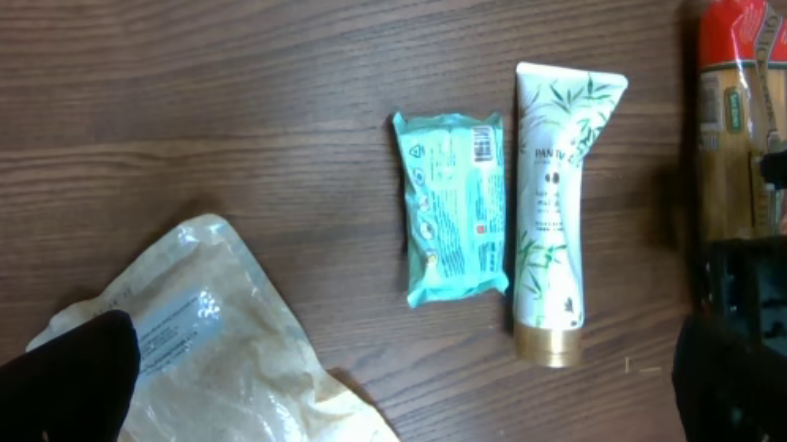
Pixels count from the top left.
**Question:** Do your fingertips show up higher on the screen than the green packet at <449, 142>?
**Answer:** No

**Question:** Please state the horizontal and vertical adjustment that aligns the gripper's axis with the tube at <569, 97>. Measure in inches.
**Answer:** Right 4.7 in, down 1.8 in

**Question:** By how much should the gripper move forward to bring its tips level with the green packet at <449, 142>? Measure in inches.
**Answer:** Around 9.7 in

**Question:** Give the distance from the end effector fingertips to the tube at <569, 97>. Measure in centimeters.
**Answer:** Around 30.1 cm

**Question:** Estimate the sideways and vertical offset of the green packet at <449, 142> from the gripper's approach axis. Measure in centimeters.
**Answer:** Right 3.5 cm, down 7.0 cm

